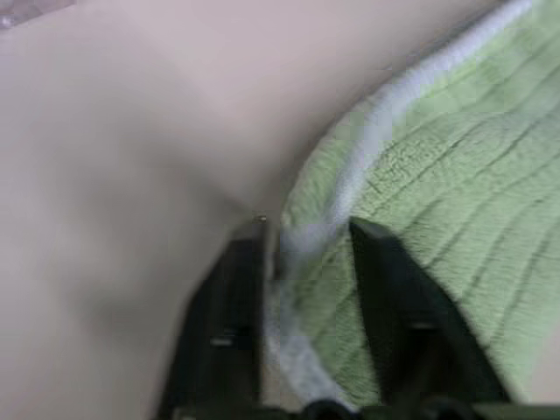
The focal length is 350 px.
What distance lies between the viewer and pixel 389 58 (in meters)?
0.16

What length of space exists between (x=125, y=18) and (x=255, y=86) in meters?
0.07

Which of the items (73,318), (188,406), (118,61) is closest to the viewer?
(188,406)

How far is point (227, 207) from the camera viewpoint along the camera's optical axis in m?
0.13

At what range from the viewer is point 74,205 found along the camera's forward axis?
12.9 centimetres

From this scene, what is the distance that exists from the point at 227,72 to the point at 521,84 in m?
0.14

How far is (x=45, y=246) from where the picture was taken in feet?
0.40

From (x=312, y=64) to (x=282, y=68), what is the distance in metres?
0.01

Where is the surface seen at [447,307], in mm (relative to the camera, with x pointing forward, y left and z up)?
(77, -38, -21)

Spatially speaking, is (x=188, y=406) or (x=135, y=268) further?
(x=135, y=268)

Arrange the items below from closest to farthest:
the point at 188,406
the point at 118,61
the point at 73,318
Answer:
the point at 188,406 → the point at 73,318 → the point at 118,61

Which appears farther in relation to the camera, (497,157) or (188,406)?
(497,157)

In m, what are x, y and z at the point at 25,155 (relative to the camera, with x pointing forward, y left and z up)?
(0.134, 0.099, 0.022)

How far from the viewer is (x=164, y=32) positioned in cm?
16.0

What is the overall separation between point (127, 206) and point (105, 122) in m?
0.04

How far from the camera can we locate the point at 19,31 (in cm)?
15.3

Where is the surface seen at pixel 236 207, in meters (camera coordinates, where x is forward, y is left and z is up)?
(0.132, 0.016, 0.002)

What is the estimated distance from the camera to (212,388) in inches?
2.81

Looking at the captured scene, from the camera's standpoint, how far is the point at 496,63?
0.17 m

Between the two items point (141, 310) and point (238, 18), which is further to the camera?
point (238, 18)

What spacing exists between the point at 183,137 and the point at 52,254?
6.5cm

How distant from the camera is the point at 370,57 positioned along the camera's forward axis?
16.2cm
